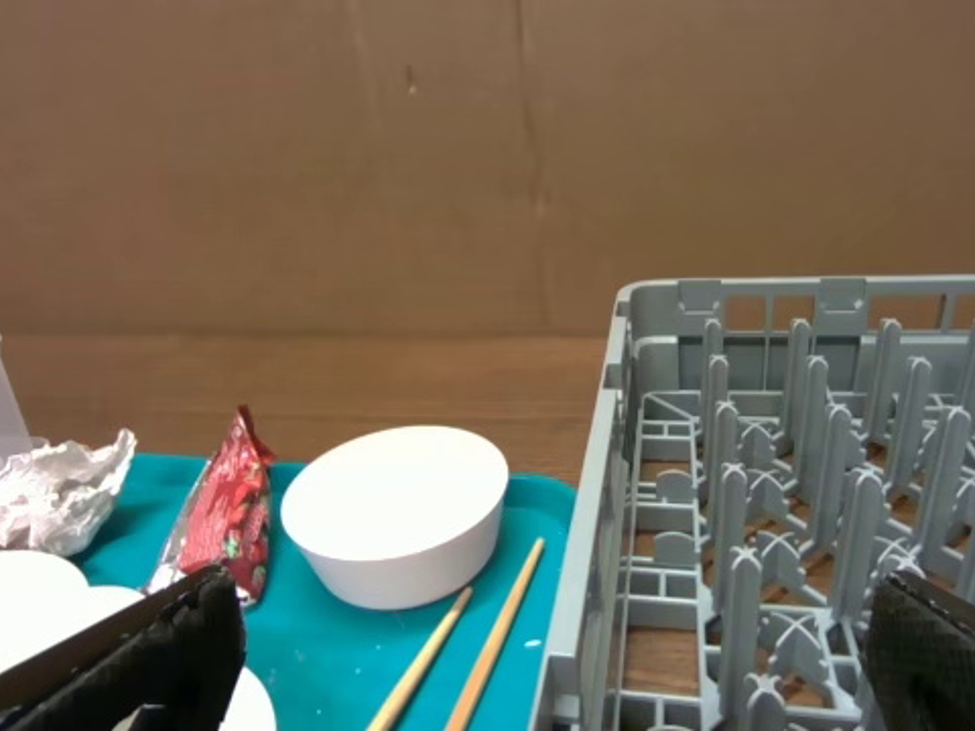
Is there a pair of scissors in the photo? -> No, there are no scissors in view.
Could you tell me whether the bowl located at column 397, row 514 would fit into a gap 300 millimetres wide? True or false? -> True
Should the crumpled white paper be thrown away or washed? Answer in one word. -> Discard
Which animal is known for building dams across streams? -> Beavers are known for building dams across streams.
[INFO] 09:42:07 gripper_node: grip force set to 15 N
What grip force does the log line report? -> 15 N
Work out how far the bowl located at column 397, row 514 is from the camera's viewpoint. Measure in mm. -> 372 millimetres
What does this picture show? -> A teal tray holding white dishes, a pair of chopsticks, a red wrapper and crumpled paper sits beside a grey plastic dish rack, with dark gripper fingers at the lower edges.
